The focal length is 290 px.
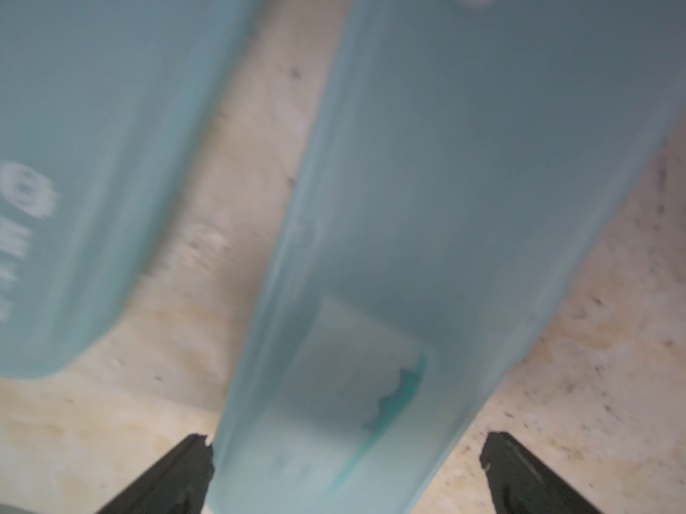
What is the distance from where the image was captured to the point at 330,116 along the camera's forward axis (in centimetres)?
7.5

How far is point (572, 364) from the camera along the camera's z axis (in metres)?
0.103

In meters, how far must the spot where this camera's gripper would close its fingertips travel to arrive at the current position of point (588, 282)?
0.092

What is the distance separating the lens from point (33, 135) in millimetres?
70

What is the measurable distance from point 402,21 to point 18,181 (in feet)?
0.324

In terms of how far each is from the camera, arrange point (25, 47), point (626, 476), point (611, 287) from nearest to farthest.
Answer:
point (25, 47) < point (611, 287) < point (626, 476)

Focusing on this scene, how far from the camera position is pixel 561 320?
97 millimetres

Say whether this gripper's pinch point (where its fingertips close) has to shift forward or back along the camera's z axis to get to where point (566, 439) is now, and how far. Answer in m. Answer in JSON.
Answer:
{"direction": "forward", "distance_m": 0.022}

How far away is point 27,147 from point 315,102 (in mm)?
69

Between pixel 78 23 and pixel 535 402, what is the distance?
0.170 meters

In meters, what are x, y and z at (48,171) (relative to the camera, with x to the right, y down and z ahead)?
(-0.071, -0.019, 0.072)

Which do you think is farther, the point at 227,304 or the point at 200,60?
the point at 227,304

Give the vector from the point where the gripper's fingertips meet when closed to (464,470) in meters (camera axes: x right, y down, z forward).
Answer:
(0.050, 0.031, 0.026)

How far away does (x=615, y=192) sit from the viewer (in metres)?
0.085

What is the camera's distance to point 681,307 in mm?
97

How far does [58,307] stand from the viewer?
8.4cm

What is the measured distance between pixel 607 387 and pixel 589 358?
0.018m

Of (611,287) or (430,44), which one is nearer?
(430,44)

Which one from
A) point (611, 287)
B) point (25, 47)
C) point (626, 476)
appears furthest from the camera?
point (626, 476)

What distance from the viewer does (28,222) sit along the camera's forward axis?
75 mm

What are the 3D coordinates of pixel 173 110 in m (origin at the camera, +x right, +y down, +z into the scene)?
(-0.040, -0.032, 0.071)

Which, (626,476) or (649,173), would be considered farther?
(626,476)

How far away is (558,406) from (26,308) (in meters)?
0.181

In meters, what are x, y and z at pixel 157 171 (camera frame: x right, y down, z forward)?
(-0.047, -0.020, 0.075)

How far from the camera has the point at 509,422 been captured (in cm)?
11.1

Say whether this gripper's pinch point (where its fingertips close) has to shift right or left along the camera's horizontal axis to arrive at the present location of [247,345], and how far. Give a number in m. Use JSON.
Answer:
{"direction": "left", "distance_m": 0.035}

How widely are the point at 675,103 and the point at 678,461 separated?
5.66 inches
